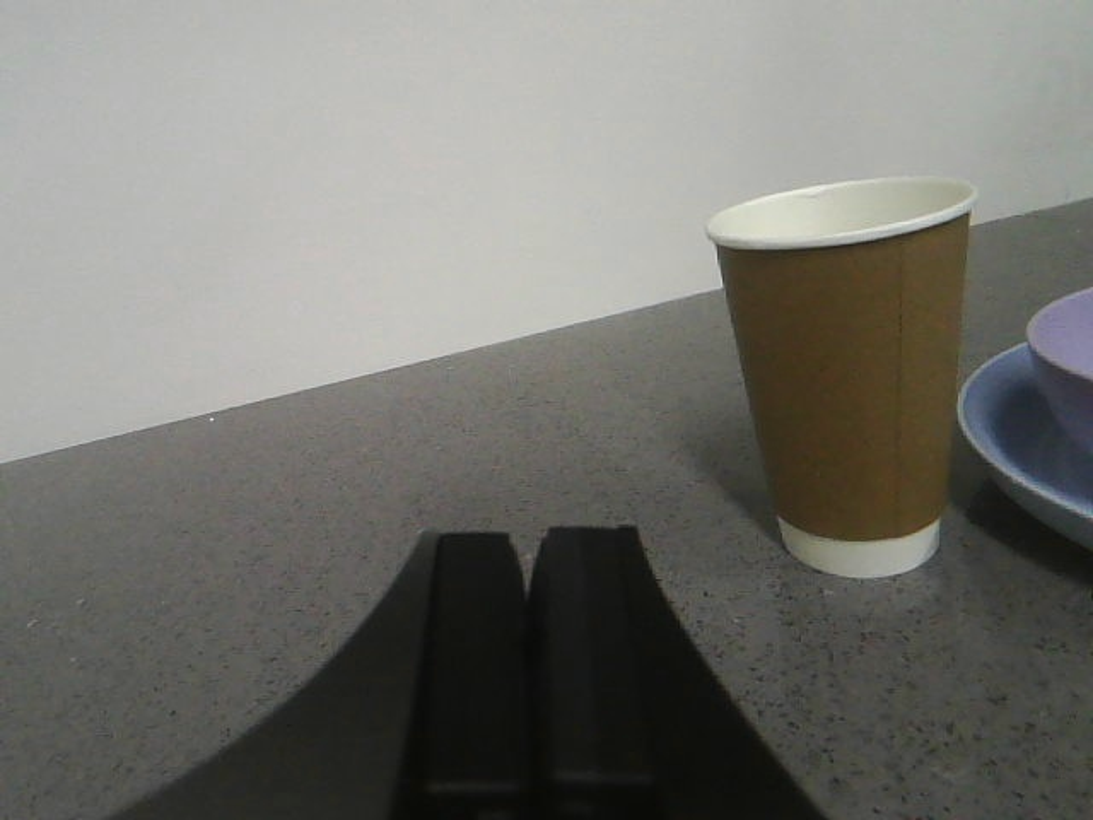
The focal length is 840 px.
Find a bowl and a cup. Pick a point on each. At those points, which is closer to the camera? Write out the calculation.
Bowl: at (1061, 332), depth ≈ 34.7 cm
Cup: at (844, 272), depth ≈ 25.9 cm
Compare the depths: 25.9 < 34.7
Closer: cup
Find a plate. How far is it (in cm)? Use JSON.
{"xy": [1008, 422], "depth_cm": 35.6}
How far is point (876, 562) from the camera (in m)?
0.309
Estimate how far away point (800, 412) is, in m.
0.292
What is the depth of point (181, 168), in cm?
60.7
